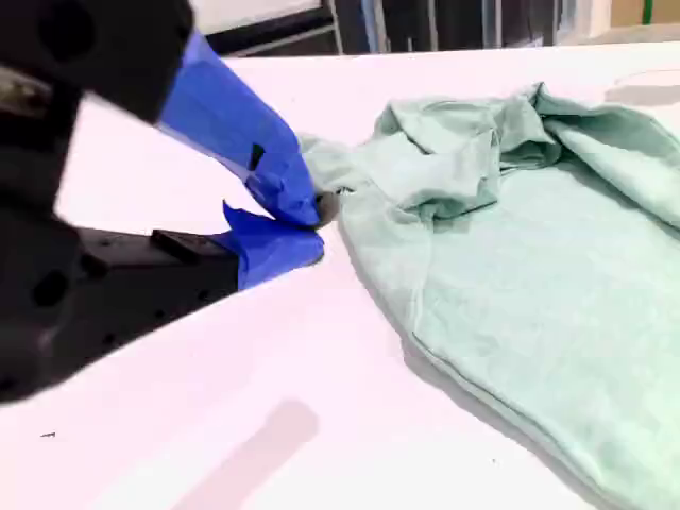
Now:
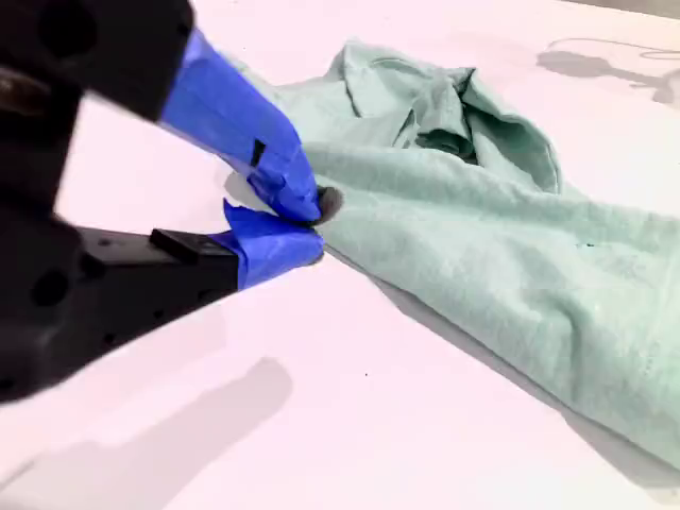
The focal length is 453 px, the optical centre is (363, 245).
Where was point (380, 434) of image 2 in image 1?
out of view
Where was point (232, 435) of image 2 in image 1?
out of view
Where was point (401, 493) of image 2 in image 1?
out of view
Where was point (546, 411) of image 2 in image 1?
out of view
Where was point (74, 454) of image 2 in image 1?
out of view
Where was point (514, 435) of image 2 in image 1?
out of view
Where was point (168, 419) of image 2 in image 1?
out of view
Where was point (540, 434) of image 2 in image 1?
out of view
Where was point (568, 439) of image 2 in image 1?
out of view
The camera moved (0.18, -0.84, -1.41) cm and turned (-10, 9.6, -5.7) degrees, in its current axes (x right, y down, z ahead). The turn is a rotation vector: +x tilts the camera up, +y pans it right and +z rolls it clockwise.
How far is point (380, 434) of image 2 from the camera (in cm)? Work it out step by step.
Same point in image 1: out of view, so can't triangulate
Estimated depth ≈ 13.3 cm
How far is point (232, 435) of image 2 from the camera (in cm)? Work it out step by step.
Same point in image 1: out of view, so can't triangulate
Estimated depth ≈ 13.5 cm
